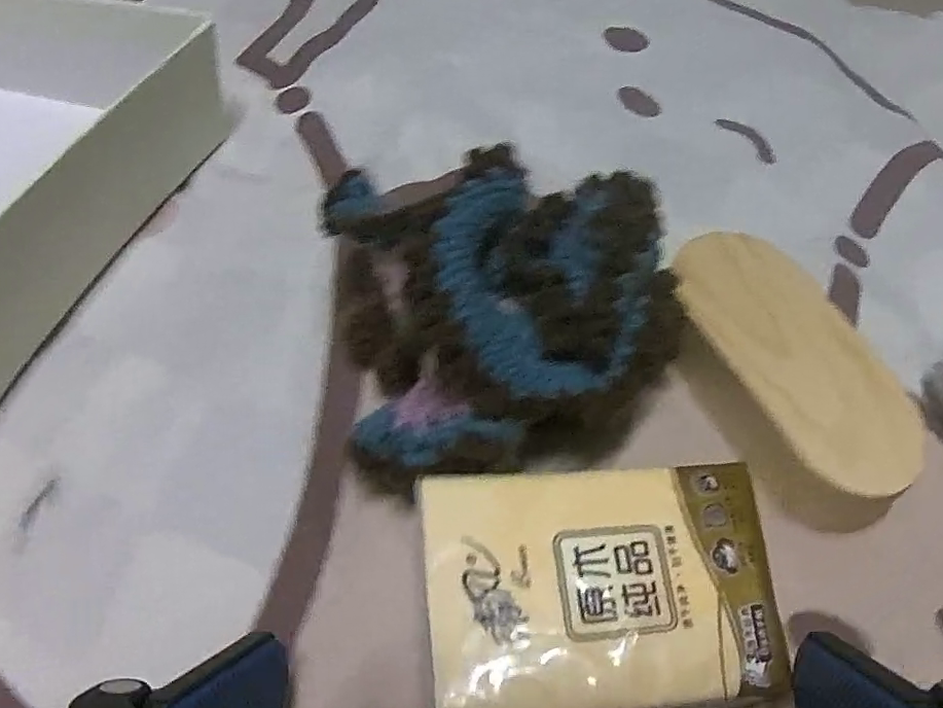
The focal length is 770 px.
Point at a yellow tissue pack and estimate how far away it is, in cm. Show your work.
Location: (600, 600)
Edges: (428, 609), (771, 583)
Apparent span = √((771 − 428)² + (609 − 583)²) = 344 px
Physical span ≈ 6.9 cm
Distance = focal length × physical span ÷ apparent span = 770 × 6.9 ÷ 344 = 15.4 cm
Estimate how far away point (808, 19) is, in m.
0.33
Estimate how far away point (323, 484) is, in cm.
17.5
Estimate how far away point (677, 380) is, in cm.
20.4
